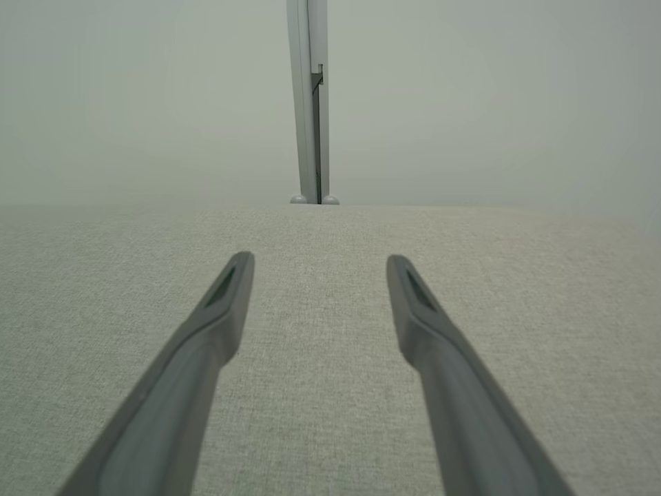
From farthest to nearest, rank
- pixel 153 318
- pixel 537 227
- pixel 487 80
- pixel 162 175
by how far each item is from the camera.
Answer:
pixel 162 175 → pixel 487 80 → pixel 537 227 → pixel 153 318

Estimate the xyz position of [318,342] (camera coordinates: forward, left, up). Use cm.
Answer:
(23.4, 0.8, -6.6)

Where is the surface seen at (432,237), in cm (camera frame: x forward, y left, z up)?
(35.8, -10.8, 1.2)

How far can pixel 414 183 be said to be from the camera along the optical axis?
71.5 cm

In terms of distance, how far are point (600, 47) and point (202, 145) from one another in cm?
75.7

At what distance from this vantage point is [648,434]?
0.593 ft

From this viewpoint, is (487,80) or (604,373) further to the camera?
(487,80)

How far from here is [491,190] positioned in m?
0.70

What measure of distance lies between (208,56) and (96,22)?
8.87 inches

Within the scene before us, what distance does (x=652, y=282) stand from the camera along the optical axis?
29.5 cm

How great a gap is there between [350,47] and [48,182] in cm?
80.0

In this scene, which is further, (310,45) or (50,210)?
(310,45)

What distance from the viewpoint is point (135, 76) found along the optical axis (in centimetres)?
65.5

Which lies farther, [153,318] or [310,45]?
[310,45]

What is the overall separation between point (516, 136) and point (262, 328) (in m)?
0.62

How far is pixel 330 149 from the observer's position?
699 mm

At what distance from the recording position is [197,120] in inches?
27.15

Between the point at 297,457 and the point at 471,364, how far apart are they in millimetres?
143

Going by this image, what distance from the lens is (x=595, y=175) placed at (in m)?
0.66

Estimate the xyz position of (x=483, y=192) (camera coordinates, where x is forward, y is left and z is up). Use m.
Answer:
(0.706, -0.319, 0.116)

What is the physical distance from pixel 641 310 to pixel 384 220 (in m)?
0.24

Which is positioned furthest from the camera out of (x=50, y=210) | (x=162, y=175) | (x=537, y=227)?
(x=162, y=175)

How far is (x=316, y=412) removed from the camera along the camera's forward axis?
7.62 inches
